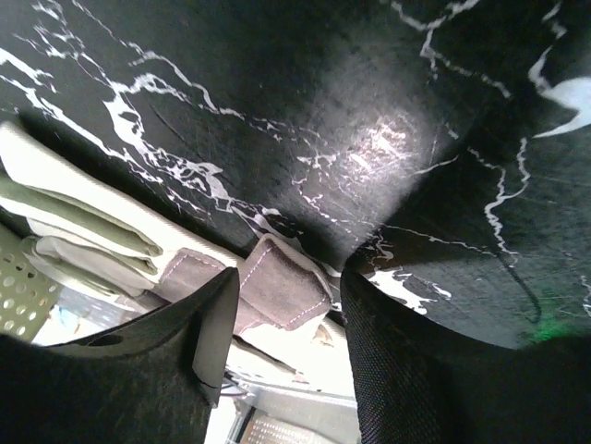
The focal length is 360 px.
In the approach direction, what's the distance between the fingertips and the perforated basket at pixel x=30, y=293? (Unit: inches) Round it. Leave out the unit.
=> 4
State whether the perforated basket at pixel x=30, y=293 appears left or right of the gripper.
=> left
